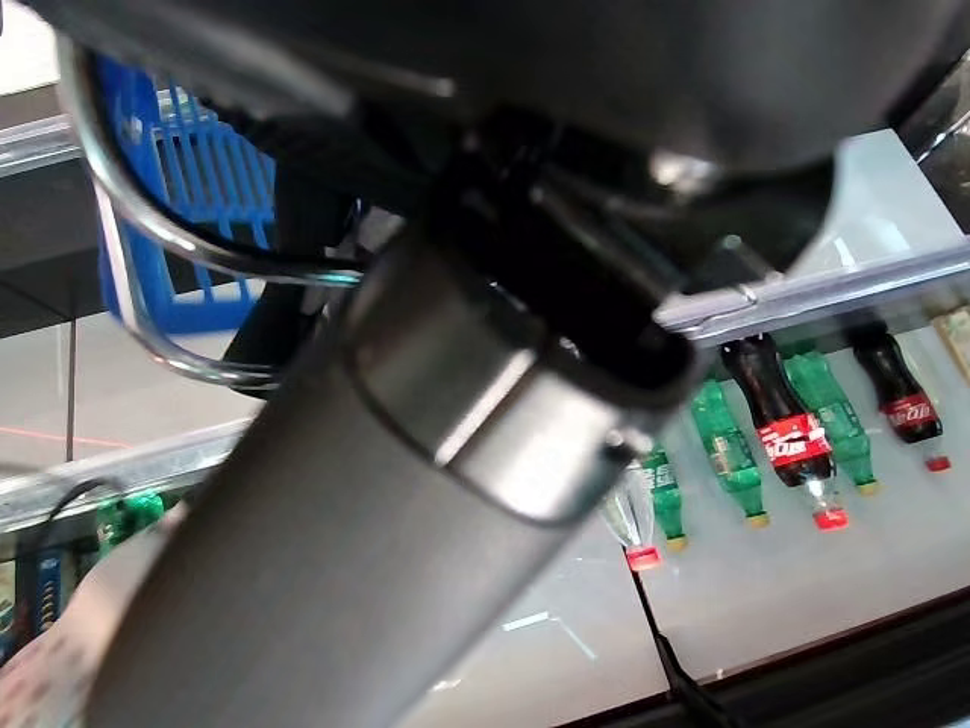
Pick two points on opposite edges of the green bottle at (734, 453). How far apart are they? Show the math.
Physical span ≈ 5.8 cm
Edges: (711, 464), (748, 448)
Apparent span = √((748 - 711)² + (464 - 448)²) = 40 px
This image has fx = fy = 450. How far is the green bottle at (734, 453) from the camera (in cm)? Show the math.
Depth = focal length · physical span / apparent span = 450 · 5.8 / 40 = 65.2 cm
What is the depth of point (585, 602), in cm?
67.0
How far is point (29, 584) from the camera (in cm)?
58.1
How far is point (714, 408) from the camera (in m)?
0.705
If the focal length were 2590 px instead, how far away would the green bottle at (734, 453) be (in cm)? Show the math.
Depth = focal length · physical span / apparent span = 2590 · 5.8 / 40 = 375.6 cm
